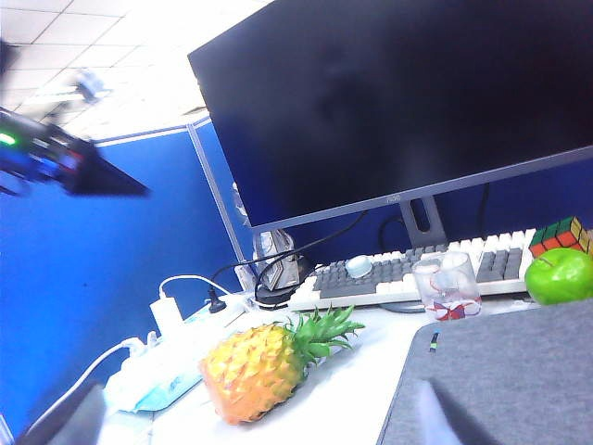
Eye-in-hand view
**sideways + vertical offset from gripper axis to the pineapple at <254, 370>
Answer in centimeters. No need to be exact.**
left by 5 centimeters; down by 33 centimeters

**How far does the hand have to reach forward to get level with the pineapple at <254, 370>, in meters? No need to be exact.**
around 0.27 meters

